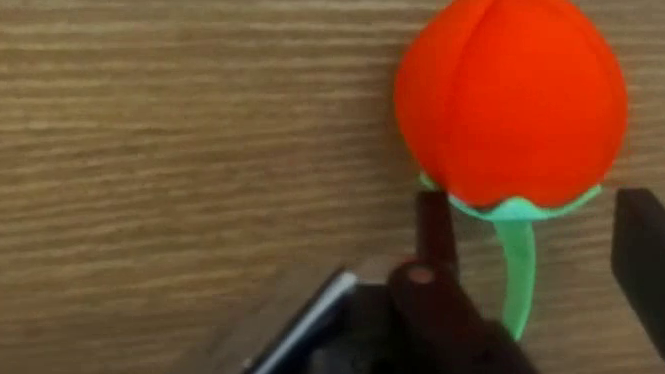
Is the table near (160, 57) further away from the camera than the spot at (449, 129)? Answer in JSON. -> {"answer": true}
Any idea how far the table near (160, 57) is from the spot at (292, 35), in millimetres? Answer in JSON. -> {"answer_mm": 33}
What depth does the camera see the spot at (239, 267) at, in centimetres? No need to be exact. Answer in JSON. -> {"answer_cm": 20}
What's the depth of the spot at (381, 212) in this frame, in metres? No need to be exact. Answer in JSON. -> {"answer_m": 0.20}
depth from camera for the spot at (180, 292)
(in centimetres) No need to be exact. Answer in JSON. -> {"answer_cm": 20}
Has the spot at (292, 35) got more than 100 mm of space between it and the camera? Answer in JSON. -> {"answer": true}
